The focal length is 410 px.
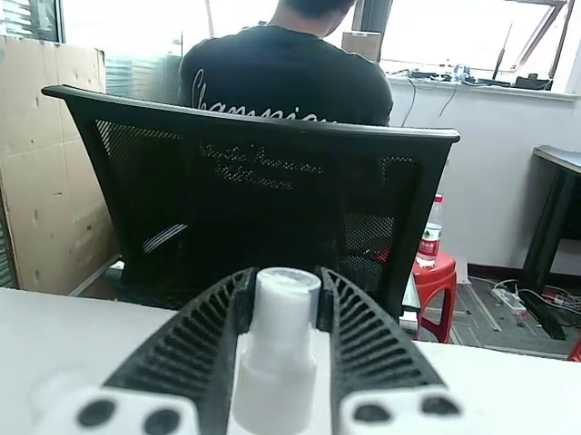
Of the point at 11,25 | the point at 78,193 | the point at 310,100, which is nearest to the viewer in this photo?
the point at 310,100

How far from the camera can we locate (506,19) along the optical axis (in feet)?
5.278

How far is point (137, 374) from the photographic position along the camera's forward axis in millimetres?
85

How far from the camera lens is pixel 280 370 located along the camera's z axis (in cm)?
12.7

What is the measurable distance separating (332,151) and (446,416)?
0.388 meters

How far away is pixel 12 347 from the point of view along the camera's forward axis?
33.8 centimetres

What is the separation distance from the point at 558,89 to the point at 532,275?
72.4cm

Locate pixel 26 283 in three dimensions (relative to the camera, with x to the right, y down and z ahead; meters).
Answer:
(-0.604, 0.146, 0.910)

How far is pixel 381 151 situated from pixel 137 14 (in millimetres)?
1213

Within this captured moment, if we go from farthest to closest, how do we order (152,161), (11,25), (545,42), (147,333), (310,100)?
(545,42), (11,25), (310,100), (152,161), (147,333)

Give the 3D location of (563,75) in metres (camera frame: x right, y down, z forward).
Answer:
(0.995, -0.536, 1.540)

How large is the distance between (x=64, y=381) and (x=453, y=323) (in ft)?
4.593

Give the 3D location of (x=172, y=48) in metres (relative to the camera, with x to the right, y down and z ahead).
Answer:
(-0.480, -0.647, 1.568)

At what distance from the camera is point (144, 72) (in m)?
1.399

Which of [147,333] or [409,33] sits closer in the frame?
[147,333]

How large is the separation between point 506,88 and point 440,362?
151.1 cm

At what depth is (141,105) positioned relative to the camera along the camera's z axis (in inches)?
17.72

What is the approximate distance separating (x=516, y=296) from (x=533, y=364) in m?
1.475

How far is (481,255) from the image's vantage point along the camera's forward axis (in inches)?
70.93

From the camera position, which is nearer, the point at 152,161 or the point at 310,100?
the point at 152,161

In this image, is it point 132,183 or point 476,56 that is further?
point 476,56

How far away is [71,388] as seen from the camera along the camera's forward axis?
0.308 m

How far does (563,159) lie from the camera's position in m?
1.411
